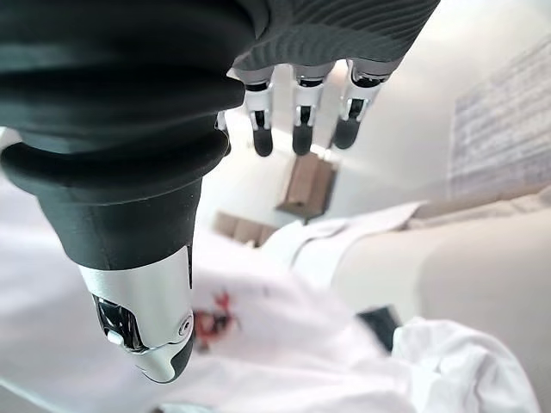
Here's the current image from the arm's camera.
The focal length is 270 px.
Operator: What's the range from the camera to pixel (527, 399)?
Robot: Approx. 27.7 centimeters
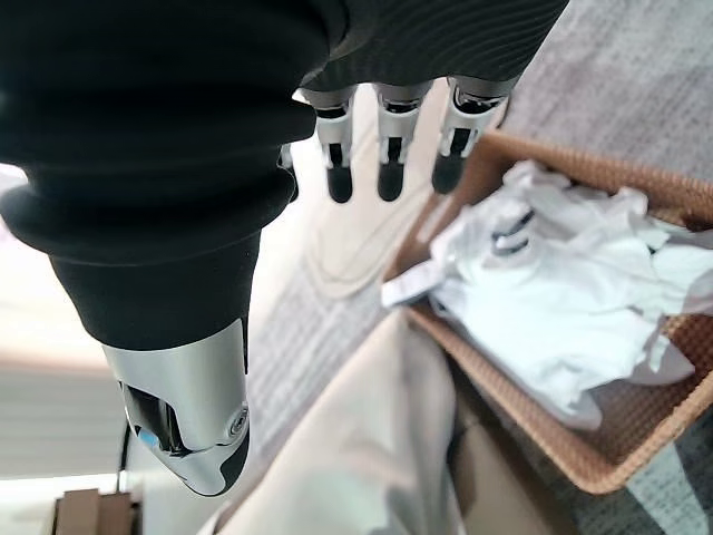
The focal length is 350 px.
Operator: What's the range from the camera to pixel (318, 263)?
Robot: Approx. 114.0 centimeters
